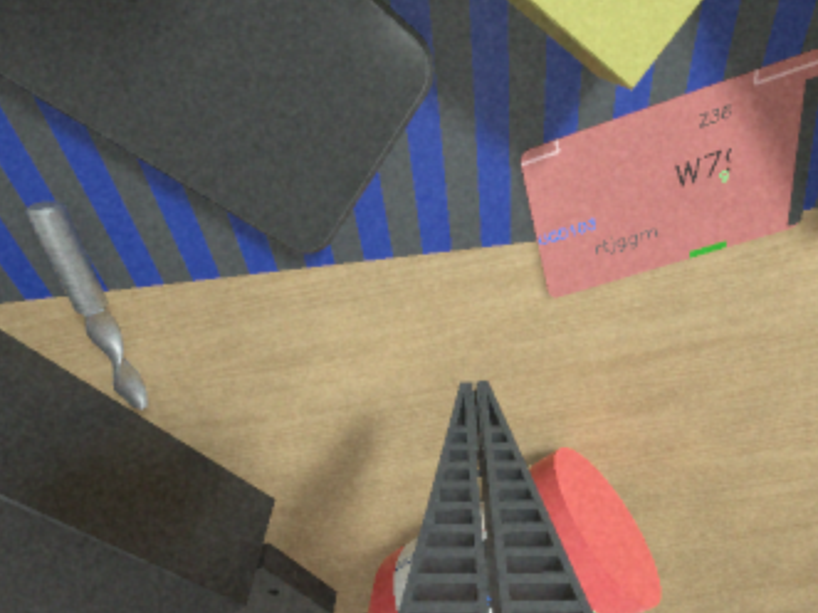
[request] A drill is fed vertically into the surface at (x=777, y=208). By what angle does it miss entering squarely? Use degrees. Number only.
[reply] 0
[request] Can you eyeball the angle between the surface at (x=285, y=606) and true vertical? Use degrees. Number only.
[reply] 89
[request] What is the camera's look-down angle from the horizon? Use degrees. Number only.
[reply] 59
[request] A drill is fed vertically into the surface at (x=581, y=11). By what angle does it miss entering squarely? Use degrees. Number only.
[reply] 0
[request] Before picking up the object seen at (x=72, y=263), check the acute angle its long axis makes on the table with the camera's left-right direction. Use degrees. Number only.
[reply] 90
